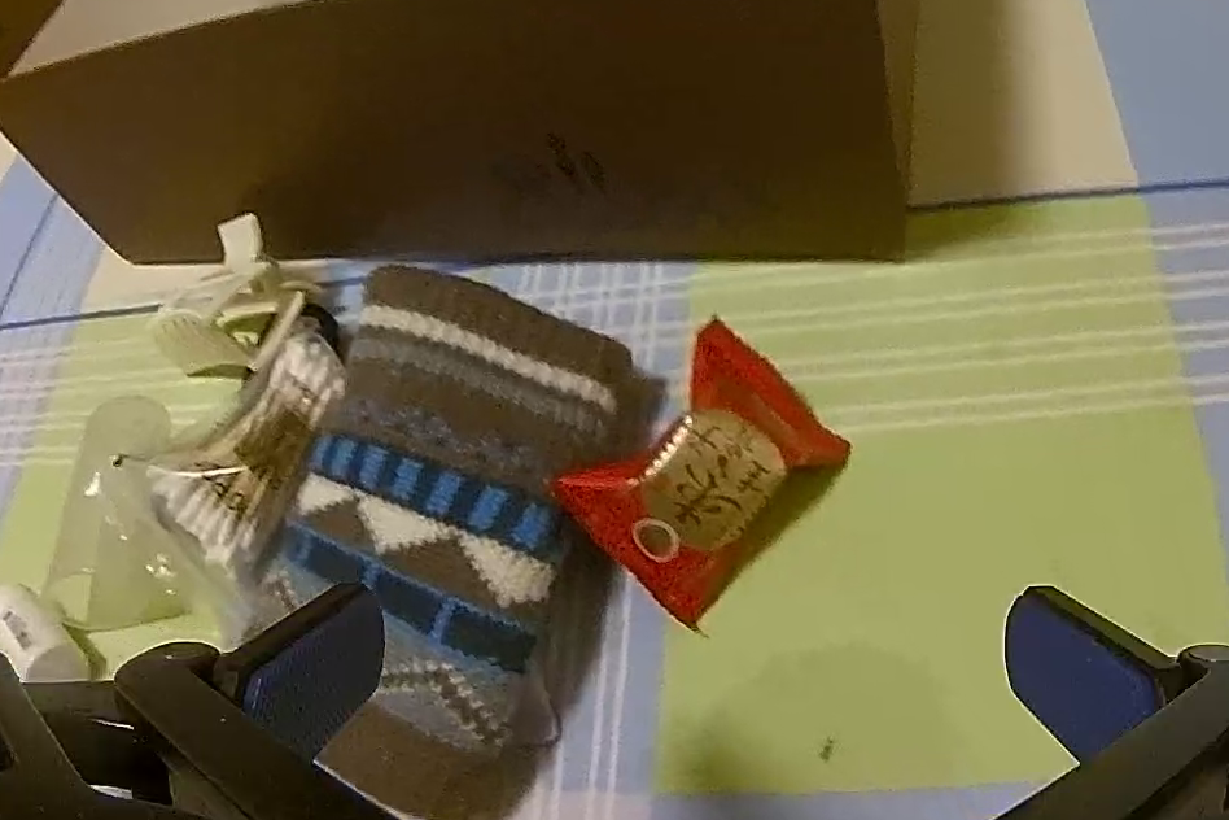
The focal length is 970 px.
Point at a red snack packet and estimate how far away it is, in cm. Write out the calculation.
Location: (672, 515)
Opposite edges: (617, 561), (788, 385)
Apparent size = sqrt((788 - 617)^2 + (561 - 385)^2) = 245 px
Actual size ≈ 6.6 cm
Distance = focal length * actual size / apparent size = 970 * 6.6 / 245 = 26.1 cm
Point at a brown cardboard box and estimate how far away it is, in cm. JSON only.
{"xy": [283, 40], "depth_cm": 24.7}
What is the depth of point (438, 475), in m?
0.241
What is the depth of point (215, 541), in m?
0.268
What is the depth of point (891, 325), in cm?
28.2
